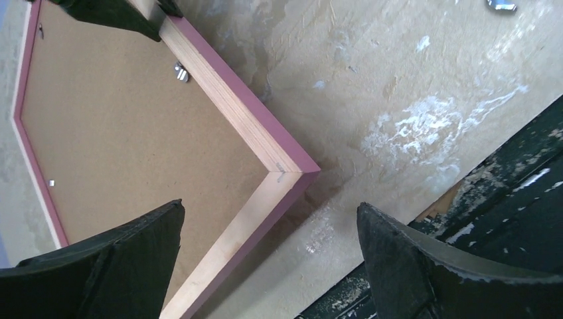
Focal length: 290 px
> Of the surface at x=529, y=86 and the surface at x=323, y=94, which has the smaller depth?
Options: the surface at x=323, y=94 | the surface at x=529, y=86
the surface at x=529, y=86
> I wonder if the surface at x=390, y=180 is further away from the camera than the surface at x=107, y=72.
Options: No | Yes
No
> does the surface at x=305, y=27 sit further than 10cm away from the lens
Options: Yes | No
Yes
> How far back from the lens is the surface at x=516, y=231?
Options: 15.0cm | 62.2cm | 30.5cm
15.0cm
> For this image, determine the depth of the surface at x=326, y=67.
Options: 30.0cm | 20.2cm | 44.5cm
20.2cm
